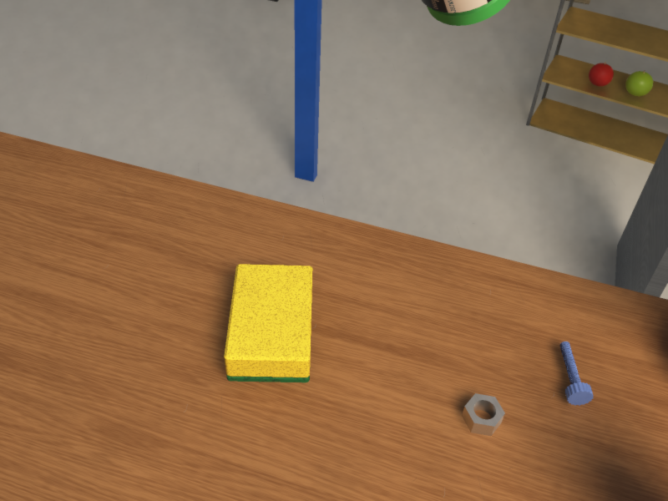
Could you tell me how far apart the bolt @ column 576, row 387 and the sponge @ column 270, row 324 really are, in mm? Return JSON.
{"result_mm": 237}
Compute the depth of the sponge @ column 270, row 324 in camera coordinates. Give it in mm. Return JSON.
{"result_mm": 533}
From the camera, how far is the nut @ column 485, row 406, in mm? Return JSON.
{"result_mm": 516}
Tell me: the bolt @ column 576, row 387 or the point at column 361, row 22, which is nearer the camera? Return JSON.
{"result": "bolt @ column 576, row 387"}
distance the nut @ column 485, row 406 and the point at column 496, row 419
Give it in mm. Return JSON.
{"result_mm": 18}
